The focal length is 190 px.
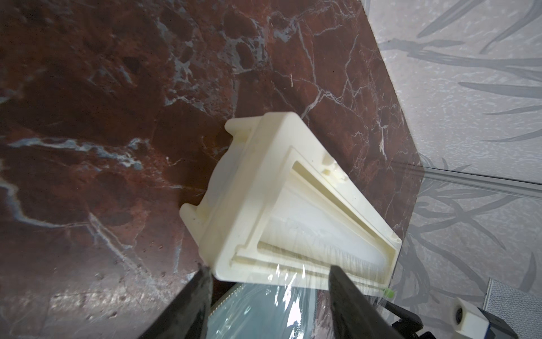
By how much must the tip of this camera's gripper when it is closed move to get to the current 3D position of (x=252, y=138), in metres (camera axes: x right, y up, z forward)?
(-0.011, 0.068, 0.019)

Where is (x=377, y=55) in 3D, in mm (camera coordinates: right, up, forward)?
(177, 175, 312)

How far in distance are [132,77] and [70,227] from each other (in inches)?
3.62

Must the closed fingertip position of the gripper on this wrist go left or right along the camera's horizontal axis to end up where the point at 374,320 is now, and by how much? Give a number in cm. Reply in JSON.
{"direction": "right", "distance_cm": 3.3}

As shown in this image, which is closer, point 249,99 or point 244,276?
point 244,276

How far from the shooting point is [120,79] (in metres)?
0.115

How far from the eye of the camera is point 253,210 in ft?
0.347

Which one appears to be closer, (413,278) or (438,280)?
(438,280)

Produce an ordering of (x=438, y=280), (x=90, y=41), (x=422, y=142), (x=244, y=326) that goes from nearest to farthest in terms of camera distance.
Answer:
(x=90, y=41), (x=244, y=326), (x=422, y=142), (x=438, y=280)

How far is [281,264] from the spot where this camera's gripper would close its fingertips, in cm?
3.9

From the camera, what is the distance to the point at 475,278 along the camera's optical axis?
590mm

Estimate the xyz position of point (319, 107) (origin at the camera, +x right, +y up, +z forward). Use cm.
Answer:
(6.3, 7.2, 24.1)

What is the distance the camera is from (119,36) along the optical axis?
0.112 m

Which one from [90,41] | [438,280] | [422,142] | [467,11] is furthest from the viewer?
[438,280]

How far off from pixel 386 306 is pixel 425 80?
39.9 cm

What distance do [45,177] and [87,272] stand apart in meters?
0.061

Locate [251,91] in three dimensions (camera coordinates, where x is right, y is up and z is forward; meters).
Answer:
(-0.017, 0.066, 0.174)

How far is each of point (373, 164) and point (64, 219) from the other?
0.423 meters

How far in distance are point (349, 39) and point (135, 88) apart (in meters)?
0.263

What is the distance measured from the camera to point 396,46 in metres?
0.338

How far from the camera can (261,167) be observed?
0.105 meters

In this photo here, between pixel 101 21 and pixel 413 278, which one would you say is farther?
pixel 413 278

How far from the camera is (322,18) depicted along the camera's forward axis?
216 millimetres

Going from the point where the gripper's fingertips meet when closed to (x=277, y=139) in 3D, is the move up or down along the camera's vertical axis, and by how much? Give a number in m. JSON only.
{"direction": "up", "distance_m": 0.066}

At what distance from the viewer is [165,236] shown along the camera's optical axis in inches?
5.82

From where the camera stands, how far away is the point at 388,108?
378 millimetres
